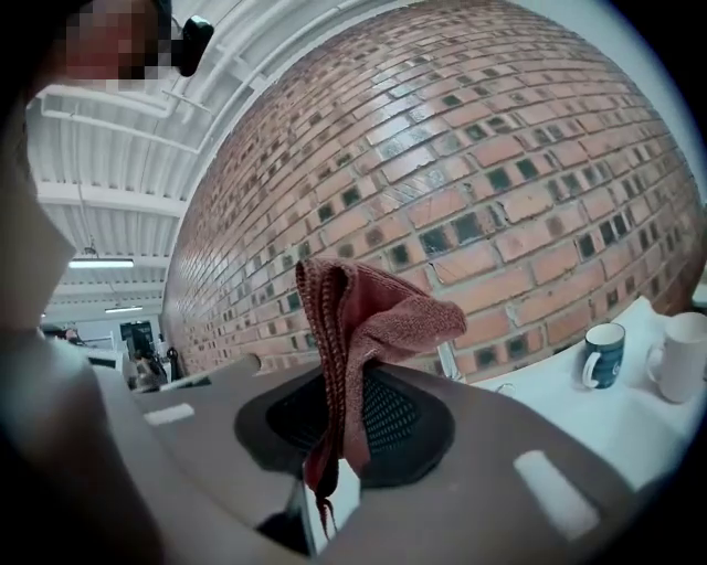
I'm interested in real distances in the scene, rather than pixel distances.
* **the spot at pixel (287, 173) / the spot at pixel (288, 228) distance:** 196 mm.
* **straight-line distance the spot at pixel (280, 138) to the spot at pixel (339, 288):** 738 mm.
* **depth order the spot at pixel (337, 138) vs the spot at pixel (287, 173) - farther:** The spot at pixel (287, 173).
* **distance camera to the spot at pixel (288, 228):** 470 mm.
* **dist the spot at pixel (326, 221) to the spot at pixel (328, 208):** 35 mm.
